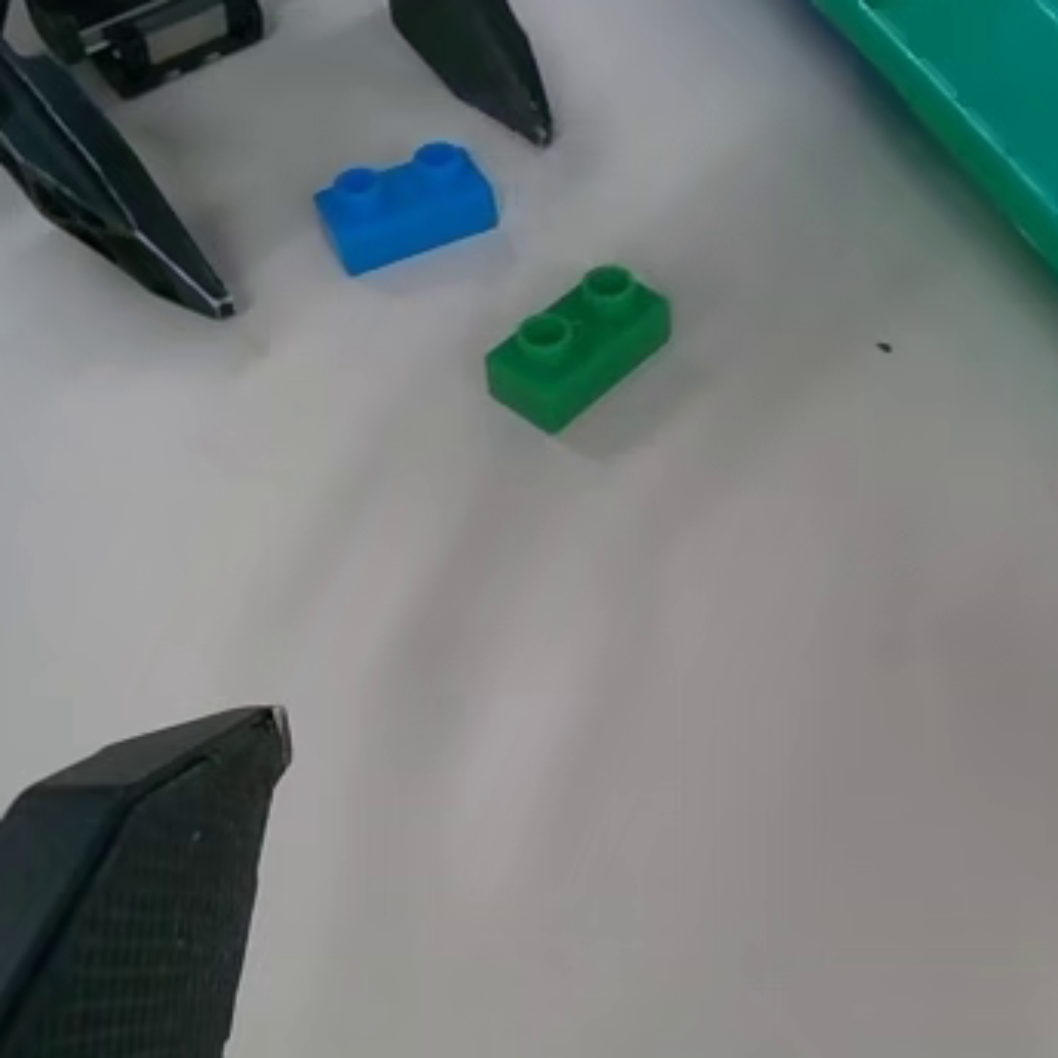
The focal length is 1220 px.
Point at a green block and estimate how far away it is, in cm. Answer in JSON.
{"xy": [578, 348], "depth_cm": 21.3}
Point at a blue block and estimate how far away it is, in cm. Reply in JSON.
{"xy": [394, 216], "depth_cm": 22.9}
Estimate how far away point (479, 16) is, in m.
0.246
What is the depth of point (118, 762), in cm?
8.1
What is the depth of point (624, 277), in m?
0.218
